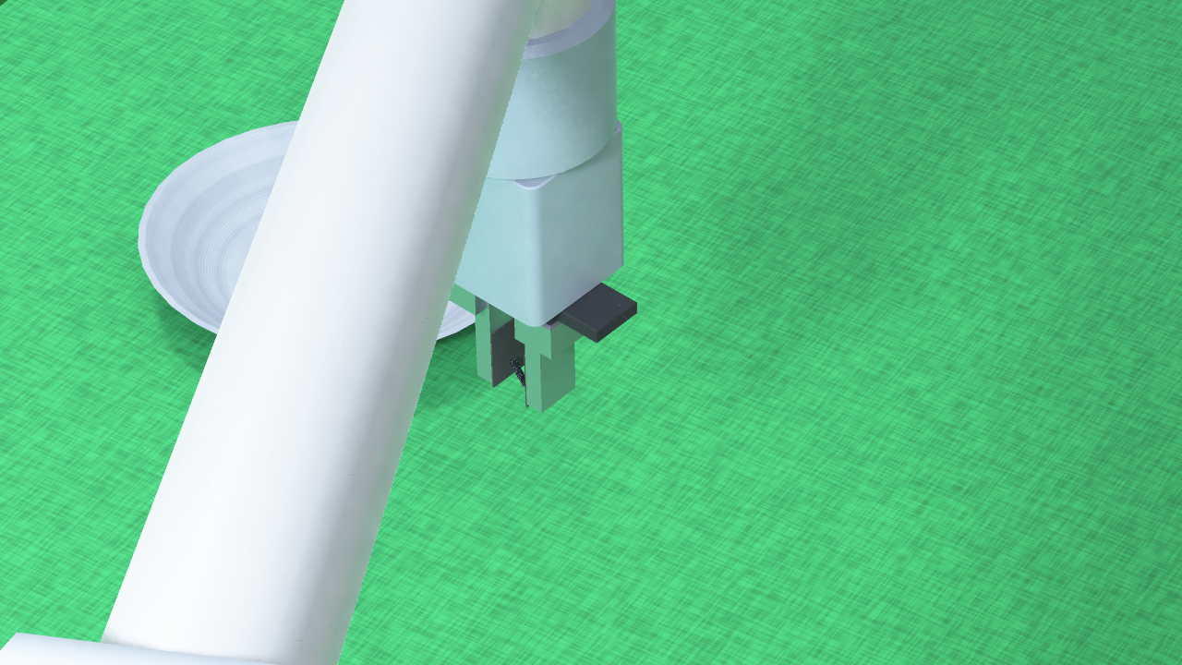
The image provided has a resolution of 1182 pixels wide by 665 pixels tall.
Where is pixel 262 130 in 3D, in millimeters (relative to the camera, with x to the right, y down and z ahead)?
(-143, -88, 1909)

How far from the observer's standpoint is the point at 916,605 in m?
1.713

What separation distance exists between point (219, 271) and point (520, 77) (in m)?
0.444

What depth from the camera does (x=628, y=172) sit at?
1.933 m

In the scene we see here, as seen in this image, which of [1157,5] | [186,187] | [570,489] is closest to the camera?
[570,489]

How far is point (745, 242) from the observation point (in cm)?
189.5

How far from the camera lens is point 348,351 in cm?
111.3

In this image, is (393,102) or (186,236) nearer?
(393,102)

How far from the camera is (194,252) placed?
1.863 m

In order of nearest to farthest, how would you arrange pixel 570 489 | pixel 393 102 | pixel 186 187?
pixel 393 102
pixel 570 489
pixel 186 187

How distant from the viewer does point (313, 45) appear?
2005 millimetres

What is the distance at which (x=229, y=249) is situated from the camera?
1875 mm

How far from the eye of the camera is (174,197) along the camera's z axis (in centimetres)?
187.5

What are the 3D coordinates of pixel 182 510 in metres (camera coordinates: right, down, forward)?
(-0.099, 0.043, 1.055)

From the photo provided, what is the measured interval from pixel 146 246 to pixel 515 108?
426 millimetres

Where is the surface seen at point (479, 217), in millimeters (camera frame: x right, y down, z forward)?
(-38, -39, 1499)

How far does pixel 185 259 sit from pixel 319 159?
2.208ft

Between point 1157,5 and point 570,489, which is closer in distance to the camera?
point 570,489

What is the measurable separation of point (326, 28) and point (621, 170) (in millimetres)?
532

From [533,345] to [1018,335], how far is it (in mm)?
373

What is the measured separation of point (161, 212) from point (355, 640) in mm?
261

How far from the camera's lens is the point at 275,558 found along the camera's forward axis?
1.039m
